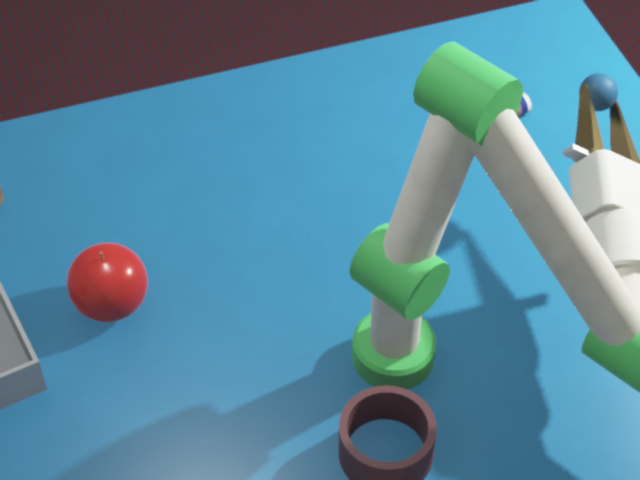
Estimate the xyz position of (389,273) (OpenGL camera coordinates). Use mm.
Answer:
(63, -30, -1155)

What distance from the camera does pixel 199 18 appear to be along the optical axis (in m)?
2.57

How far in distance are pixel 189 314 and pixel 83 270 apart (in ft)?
0.41

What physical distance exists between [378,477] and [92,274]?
1.154 ft

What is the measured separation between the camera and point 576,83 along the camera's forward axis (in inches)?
61.34

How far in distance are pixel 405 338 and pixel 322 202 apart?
10.17 inches

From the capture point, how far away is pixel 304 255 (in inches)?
54.40

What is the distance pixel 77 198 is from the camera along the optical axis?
4.710 ft

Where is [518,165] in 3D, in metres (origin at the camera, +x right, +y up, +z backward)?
(0.169, 0.064, -1.085)

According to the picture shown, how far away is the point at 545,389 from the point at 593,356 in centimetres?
11.1

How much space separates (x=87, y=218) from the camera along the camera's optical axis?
1416 mm

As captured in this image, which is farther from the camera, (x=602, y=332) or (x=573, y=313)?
(x=573, y=313)

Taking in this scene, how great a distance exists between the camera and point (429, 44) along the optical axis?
5.264 ft

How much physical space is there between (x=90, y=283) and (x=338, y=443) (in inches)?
11.63

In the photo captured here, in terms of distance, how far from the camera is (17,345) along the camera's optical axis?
130.1 cm

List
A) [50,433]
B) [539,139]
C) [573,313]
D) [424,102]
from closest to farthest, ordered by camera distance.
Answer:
[424,102], [50,433], [573,313], [539,139]

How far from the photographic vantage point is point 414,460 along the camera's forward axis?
1.16 meters

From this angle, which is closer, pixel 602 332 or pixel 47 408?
pixel 602 332

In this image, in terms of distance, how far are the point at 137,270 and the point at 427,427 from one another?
335 mm

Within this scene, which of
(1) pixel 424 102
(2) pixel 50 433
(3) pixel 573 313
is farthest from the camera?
(3) pixel 573 313

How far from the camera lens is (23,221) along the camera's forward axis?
141.3 centimetres

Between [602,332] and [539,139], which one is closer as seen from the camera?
[602,332]

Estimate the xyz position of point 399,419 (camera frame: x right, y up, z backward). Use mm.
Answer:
(78, -175, -1242)
